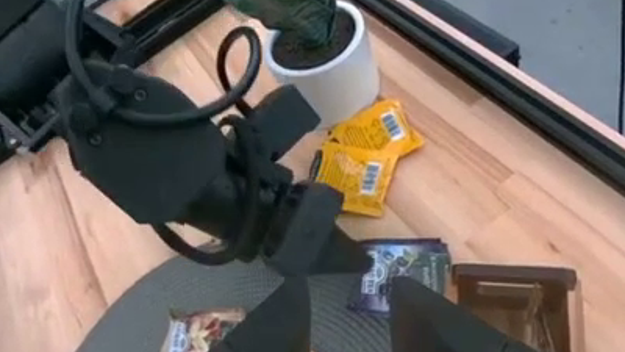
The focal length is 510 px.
the yellow packet @ (352, 169) forward offset from fingertips along the tool axis (cm):
33.0
forward gap from the gripper tips along the tool axis to the plant pot @ (338, 83) (cm):
35.8
the plant pot @ (338, 83) above/below tool axis (wrist cam) (cm; positive means up):
+0.4
